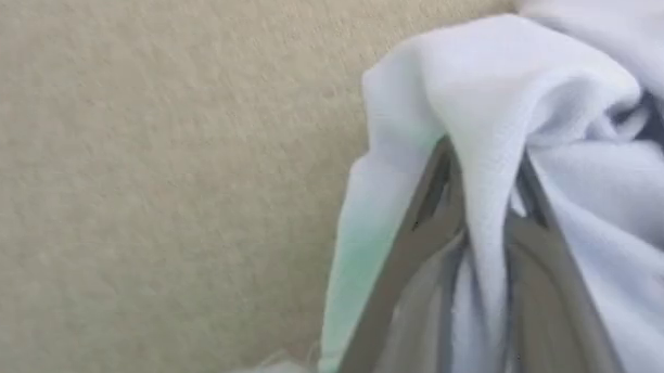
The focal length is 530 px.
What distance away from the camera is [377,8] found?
0.23 metres

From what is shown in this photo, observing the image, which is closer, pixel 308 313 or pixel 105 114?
pixel 308 313

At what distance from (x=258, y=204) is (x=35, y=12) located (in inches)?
4.52

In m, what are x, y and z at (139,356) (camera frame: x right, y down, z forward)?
(-0.055, 0.049, 0.181)

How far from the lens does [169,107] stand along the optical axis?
0.678 ft

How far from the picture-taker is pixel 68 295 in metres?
0.19

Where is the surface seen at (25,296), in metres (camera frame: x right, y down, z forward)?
(-0.090, 0.032, 0.186)

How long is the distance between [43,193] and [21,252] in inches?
0.75

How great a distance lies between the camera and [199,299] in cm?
18.6

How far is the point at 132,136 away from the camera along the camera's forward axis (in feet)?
0.67

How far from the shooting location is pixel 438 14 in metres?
0.23

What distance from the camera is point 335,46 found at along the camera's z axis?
0.715 ft

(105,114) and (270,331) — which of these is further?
(105,114)

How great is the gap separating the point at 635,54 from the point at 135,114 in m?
0.17

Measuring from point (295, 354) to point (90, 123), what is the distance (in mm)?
106

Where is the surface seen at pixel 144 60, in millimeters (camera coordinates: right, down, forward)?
(-69, -48, 213)

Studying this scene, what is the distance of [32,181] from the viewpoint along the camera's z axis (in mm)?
197

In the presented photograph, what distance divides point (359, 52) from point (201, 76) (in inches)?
2.39

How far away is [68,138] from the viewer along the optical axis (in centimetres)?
20.2

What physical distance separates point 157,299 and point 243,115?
0.07 meters
